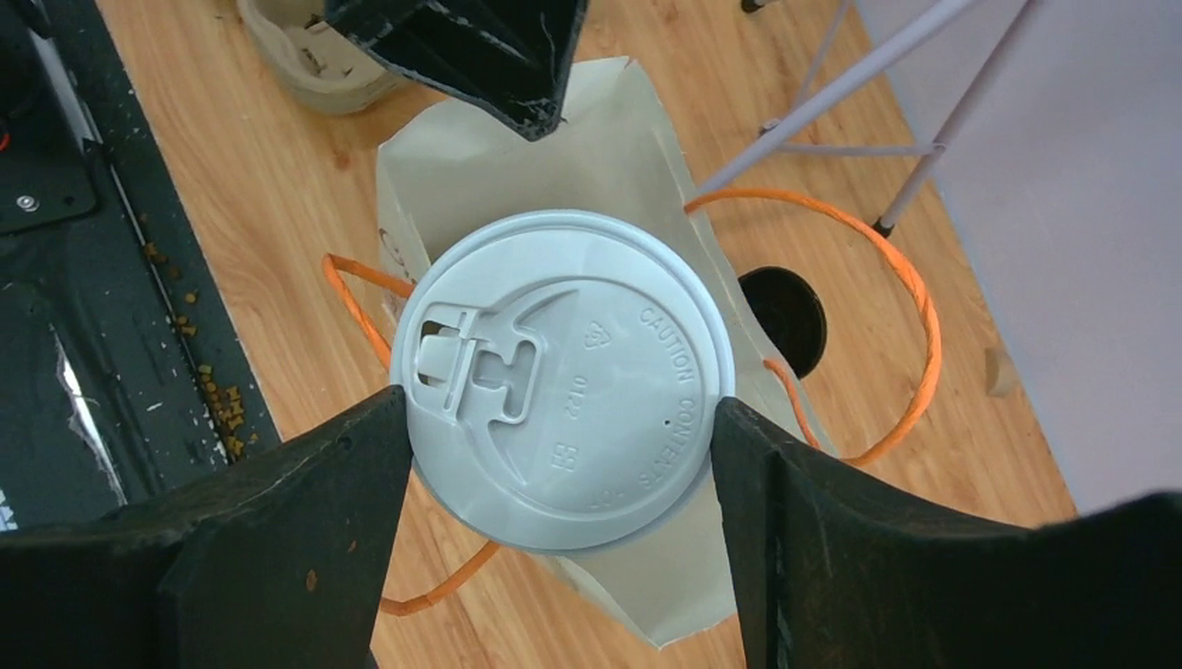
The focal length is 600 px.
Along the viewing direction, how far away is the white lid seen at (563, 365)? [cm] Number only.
14.6
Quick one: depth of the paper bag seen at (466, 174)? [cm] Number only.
26.7
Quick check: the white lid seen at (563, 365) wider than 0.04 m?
yes
